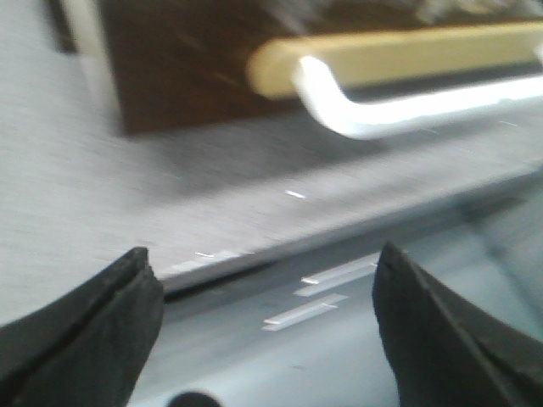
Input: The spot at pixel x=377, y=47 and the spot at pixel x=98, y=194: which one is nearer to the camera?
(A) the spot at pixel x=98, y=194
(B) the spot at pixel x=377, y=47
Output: B
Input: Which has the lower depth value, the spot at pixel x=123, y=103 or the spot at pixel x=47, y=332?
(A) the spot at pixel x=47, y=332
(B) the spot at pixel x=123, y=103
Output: A
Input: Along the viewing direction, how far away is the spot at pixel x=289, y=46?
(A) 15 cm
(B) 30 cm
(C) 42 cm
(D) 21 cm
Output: A
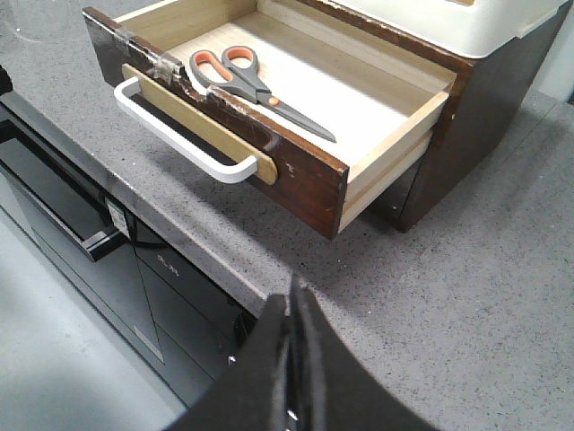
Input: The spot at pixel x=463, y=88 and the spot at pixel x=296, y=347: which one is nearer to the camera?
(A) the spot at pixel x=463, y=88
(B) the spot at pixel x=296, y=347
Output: B
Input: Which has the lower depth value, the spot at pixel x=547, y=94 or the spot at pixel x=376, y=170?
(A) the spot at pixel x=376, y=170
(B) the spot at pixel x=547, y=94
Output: A
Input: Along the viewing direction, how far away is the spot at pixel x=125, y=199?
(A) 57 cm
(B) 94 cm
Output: A
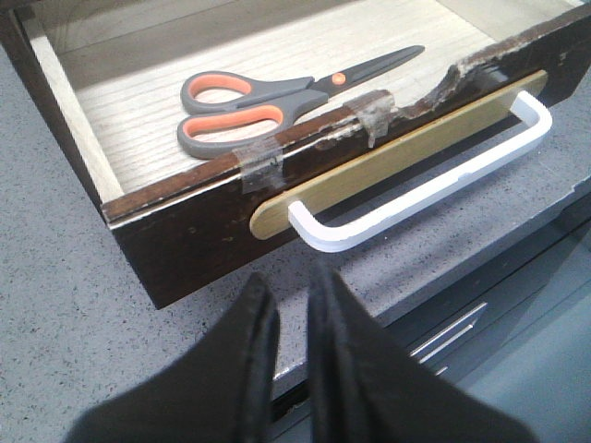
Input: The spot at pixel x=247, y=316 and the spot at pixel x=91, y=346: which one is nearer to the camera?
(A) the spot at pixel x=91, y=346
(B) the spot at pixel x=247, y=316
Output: B
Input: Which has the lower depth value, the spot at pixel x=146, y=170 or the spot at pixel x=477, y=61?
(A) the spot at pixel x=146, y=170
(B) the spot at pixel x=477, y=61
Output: B
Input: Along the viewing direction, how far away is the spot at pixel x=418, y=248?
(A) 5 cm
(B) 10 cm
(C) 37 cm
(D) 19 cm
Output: C
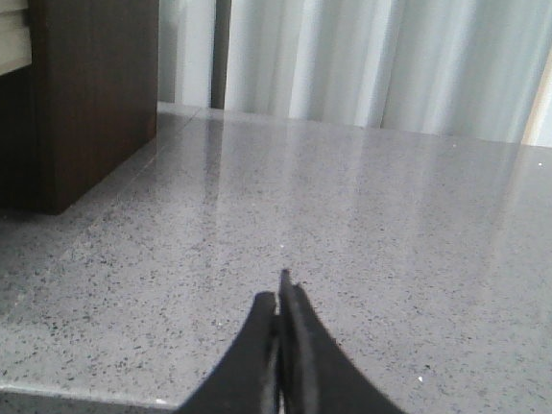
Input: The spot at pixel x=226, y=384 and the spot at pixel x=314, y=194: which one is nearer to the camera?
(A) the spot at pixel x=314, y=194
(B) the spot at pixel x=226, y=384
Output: B
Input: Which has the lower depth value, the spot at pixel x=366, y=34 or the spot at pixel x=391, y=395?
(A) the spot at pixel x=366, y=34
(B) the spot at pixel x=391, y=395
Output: B
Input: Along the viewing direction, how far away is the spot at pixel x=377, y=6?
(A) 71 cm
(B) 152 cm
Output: A
